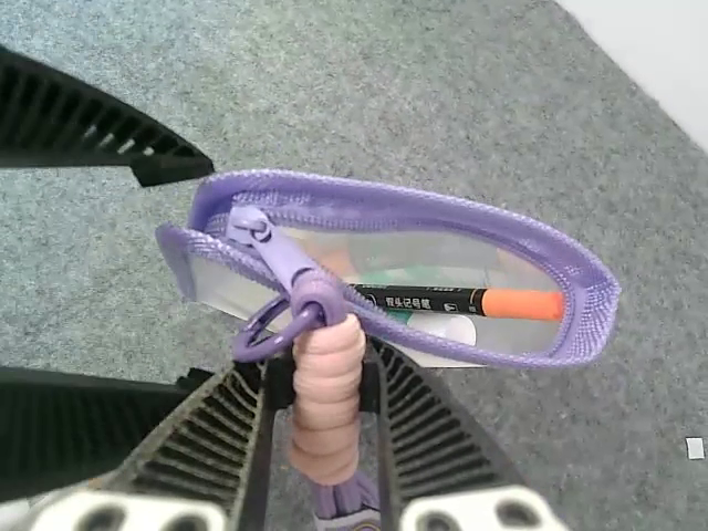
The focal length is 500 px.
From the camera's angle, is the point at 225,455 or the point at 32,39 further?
the point at 32,39

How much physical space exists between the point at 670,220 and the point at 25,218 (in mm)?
478

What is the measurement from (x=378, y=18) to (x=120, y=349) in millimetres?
351

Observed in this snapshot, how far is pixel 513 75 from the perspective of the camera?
1.450 feet

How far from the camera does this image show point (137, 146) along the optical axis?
0.139m

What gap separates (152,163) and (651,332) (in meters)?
0.360

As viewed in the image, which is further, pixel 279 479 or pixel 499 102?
pixel 499 102

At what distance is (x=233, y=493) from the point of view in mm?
82

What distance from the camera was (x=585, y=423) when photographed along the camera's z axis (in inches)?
13.24

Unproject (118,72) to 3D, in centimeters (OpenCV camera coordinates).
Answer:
(-18.8, -15.4, 41.3)

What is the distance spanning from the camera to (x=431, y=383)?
11.0 cm

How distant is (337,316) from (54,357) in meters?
0.269

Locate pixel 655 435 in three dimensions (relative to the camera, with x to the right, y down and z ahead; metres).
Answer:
(0.205, 0.117, 0.336)

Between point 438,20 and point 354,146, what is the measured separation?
0.516ft

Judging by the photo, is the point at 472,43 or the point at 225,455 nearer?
the point at 225,455

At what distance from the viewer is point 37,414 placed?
0.106m

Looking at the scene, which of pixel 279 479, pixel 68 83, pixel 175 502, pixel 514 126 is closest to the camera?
pixel 175 502

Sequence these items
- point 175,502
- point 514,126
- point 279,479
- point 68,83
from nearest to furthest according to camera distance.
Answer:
point 175,502
point 68,83
point 279,479
point 514,126

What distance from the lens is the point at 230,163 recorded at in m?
0.391

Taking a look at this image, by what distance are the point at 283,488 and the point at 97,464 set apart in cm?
22.5

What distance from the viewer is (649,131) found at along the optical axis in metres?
0.429

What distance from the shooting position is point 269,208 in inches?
5.81

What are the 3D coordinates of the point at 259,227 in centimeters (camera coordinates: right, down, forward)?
(-2.4, -0.9, 13.7)
